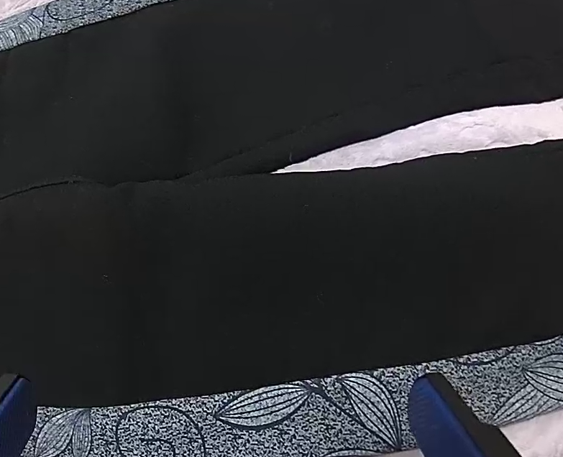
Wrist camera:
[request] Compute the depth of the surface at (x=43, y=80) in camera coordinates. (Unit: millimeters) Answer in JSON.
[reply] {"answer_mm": 288}
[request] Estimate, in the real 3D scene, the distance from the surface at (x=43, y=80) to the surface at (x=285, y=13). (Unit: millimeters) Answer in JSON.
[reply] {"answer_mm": 187}
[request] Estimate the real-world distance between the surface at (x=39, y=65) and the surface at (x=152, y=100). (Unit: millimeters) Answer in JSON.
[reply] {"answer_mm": 110}
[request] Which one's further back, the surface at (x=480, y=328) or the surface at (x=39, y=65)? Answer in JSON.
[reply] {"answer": "surface at (x=39, y=65)"}
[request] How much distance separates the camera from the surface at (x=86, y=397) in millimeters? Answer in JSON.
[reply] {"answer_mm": 221}
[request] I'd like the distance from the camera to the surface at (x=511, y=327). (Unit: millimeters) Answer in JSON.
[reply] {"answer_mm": 223}
